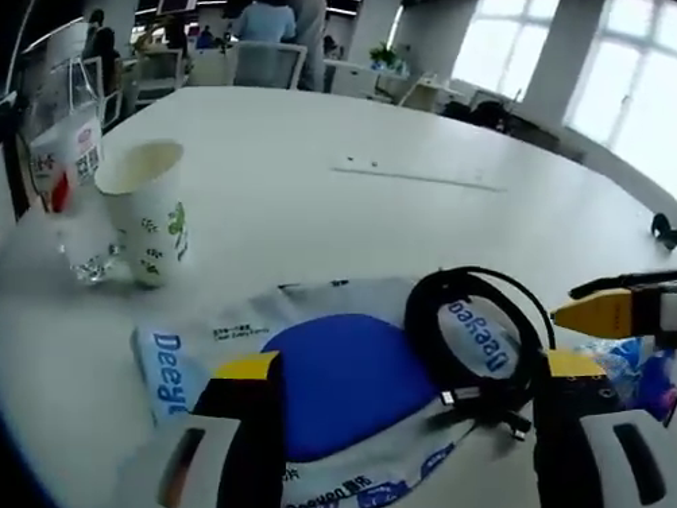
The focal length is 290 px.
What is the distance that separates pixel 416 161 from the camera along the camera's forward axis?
44.4 centimetres

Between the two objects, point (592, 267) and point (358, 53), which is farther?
point (358, 53)

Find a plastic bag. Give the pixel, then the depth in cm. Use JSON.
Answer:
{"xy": [386, 477], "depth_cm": 10.4}

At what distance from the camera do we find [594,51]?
1333 millimetres

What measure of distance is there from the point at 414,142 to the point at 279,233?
0.412m

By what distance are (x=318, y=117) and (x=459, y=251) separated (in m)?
0.443

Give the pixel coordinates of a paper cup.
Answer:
[146,210]

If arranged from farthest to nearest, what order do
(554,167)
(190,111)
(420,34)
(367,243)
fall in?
(420,34) > (554,167) > (190,111) > (367,243)

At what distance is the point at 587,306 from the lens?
109mm

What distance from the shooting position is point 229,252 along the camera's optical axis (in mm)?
216

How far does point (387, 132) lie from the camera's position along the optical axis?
1.816ft

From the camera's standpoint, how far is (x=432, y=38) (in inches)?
152.23

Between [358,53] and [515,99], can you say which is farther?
[358,53]

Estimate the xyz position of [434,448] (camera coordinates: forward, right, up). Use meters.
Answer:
(0.116, 0.043, -0.101)

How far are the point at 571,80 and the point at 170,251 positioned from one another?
125.25 inches

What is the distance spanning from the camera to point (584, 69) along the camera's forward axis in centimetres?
148.7

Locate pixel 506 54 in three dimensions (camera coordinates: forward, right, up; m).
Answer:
(2.476, 1.965, 2.531)

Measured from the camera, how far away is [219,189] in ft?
0.933

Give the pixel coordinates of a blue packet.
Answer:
(635, 369)

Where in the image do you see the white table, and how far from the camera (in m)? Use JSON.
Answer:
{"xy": [345, 194], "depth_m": 0.315}
